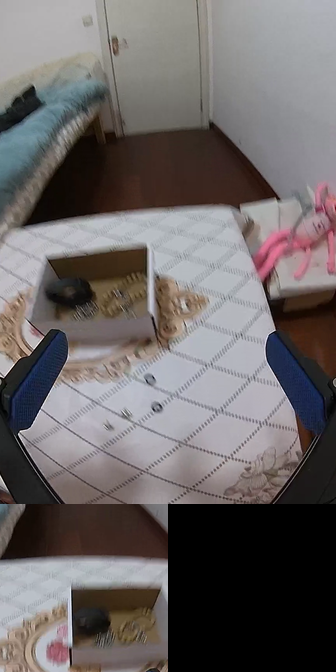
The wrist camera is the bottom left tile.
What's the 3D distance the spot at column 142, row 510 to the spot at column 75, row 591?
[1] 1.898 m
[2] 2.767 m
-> 1
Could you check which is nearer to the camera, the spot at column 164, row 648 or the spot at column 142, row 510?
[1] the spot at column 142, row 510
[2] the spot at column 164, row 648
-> 2
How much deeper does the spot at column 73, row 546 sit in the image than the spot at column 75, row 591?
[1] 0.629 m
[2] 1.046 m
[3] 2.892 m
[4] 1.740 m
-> 2
